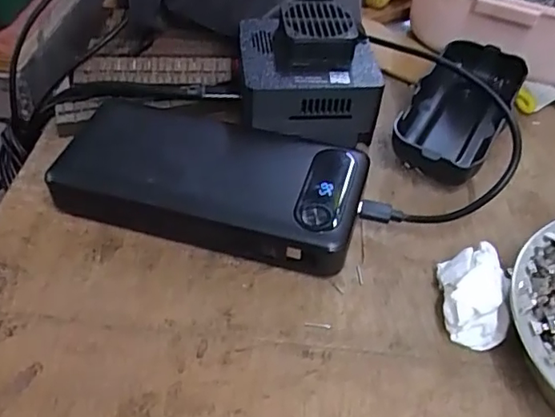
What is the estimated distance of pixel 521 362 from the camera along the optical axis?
24.9 centimetres

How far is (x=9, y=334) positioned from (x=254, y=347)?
10.8 cm

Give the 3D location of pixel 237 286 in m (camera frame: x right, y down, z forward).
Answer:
(-0.019, 0.037, 0.276)

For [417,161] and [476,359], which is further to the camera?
[417,161]

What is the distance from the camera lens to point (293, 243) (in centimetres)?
26.8

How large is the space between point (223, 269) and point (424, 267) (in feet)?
0.322

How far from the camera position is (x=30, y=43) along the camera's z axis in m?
0.486

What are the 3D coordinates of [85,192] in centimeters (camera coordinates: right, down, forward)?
(-9.5, -0.8, 28.8)

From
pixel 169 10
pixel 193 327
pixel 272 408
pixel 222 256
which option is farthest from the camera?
pixel 169 10

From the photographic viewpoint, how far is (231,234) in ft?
0.907

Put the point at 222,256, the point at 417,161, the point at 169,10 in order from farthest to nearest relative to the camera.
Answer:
the point at 169,10 > the point at 417,161 > the point at 222,256

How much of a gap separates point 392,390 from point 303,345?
4.2 cm

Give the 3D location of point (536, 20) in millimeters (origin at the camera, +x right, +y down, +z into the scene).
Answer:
(153, -111, 344)

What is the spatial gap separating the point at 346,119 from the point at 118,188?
129 millimetres

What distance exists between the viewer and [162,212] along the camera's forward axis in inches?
11.03

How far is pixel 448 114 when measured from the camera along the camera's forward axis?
0.355 metres

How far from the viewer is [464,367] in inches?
9.84

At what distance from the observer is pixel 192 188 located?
0.926ft

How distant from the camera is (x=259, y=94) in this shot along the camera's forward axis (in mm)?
305

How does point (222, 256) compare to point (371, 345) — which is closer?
point (371, 345)

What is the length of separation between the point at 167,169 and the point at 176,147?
0.058ft

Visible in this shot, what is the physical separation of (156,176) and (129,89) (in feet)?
0.257

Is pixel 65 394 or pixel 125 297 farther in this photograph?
pixel 125 297
